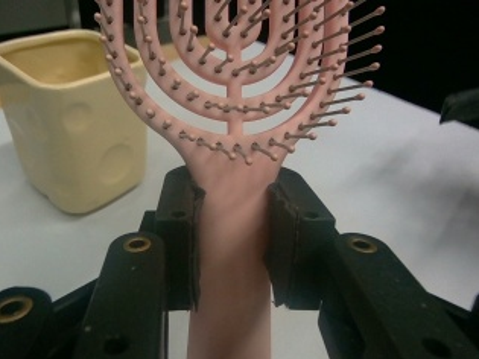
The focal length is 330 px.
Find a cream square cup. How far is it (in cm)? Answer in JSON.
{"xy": [76, 130], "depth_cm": 20.2}
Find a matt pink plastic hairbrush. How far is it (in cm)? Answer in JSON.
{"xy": [233, 160], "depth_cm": 8.7}
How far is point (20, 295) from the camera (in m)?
0.06
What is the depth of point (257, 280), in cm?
8.8
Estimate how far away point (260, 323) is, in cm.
8.9
